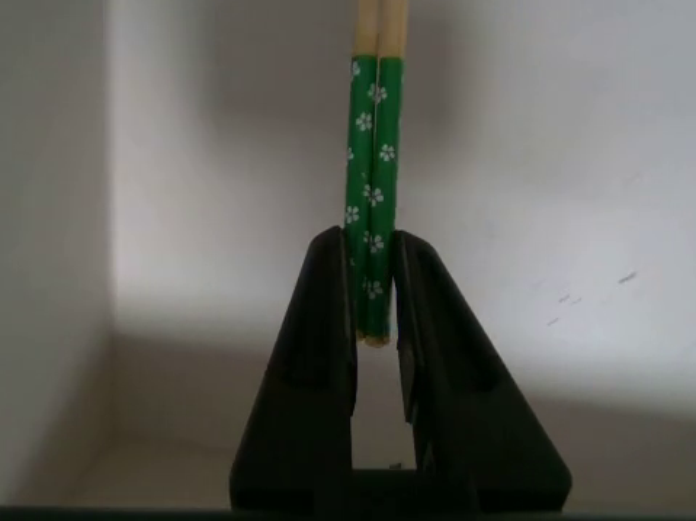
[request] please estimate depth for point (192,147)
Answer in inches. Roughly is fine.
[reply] 7 inches, roughly.
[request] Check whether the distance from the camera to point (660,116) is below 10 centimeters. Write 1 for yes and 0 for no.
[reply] 0
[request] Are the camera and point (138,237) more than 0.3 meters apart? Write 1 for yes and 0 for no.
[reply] 0
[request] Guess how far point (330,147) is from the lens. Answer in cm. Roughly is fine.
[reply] Estimated at 18 centimeters.
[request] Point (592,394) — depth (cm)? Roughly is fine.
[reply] Depth: 22 centimeters.
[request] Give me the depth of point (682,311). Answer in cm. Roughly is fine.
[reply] I'd say 20 centimeters.
